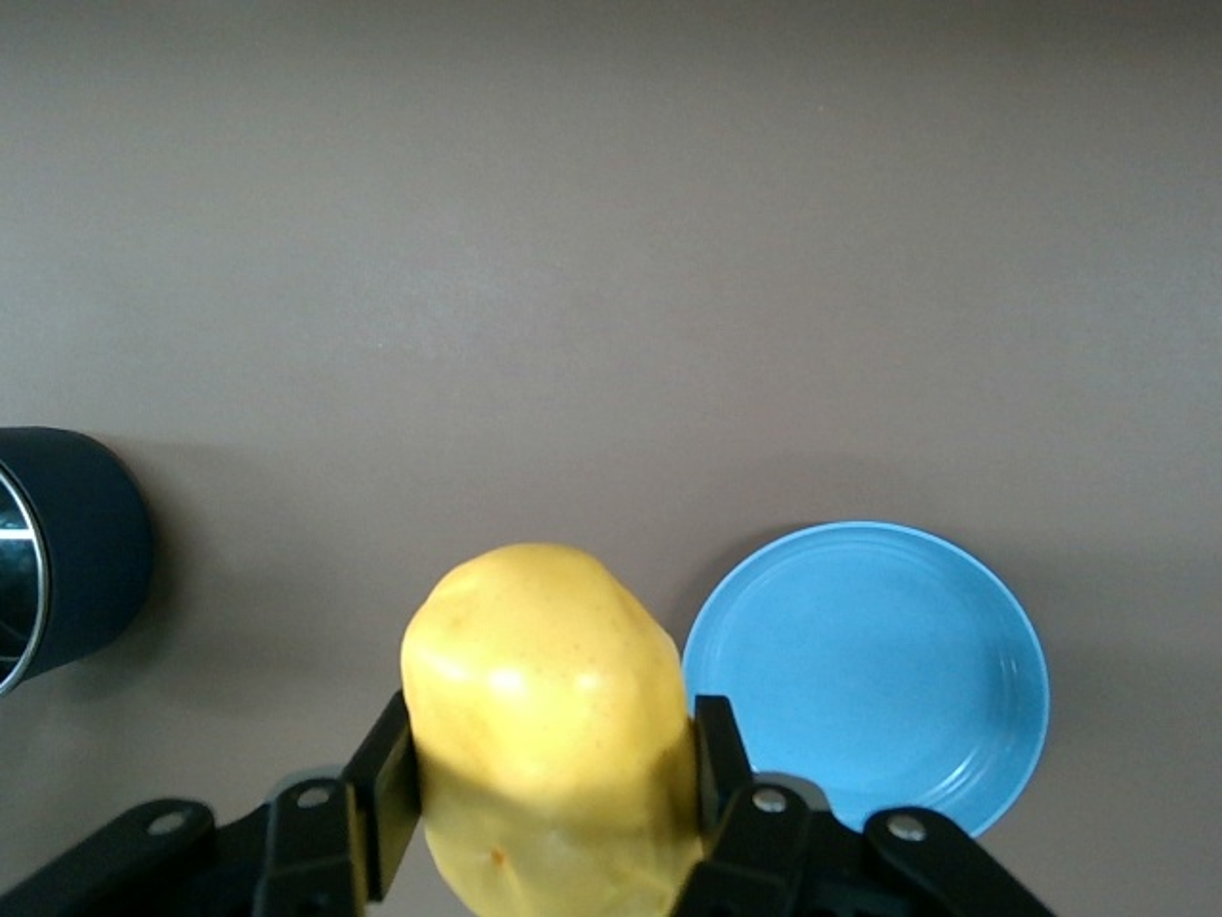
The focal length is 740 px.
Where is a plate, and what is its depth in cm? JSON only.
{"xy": [875, 660], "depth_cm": 42.1}
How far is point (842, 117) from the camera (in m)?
0.407
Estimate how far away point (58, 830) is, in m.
0.515
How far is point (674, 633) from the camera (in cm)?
44.4
